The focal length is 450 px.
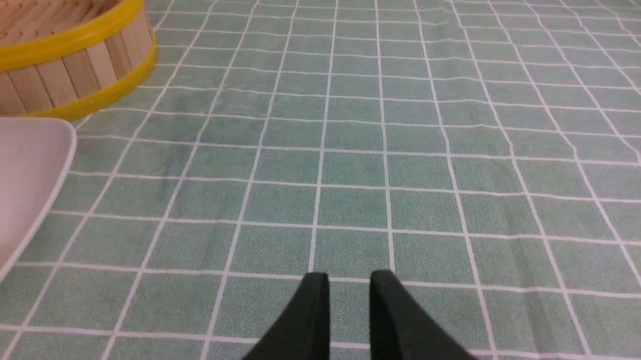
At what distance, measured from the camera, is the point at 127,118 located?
373mm

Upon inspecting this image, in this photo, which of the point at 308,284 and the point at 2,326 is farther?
the point at 2,326

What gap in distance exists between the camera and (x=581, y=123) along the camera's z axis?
0.377m

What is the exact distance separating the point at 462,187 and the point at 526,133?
9.2 centimetres

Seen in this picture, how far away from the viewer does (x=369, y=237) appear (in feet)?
0.934

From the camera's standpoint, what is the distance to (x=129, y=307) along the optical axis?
0.804 ft

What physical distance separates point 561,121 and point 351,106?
17.5 cm

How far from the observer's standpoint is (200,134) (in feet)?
1.183

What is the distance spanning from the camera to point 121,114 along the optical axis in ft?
1.236

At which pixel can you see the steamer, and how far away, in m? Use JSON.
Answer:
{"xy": [75, 60], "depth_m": 0.350}

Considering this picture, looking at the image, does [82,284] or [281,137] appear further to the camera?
[281,137]

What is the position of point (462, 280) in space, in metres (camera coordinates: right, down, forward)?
(0.076, 0.053, 0.261)

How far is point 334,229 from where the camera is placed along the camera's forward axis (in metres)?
0.289

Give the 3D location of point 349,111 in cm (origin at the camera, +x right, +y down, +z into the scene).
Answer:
(1.6, -6.6, 38.8)

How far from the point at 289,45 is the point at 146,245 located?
0.923ft

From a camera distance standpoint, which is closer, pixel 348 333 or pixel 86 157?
pixel 348 333

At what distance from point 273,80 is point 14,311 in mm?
272

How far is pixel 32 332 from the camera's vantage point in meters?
0.233

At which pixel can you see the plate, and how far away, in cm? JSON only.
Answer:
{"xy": [30, 170], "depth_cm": 31.1}
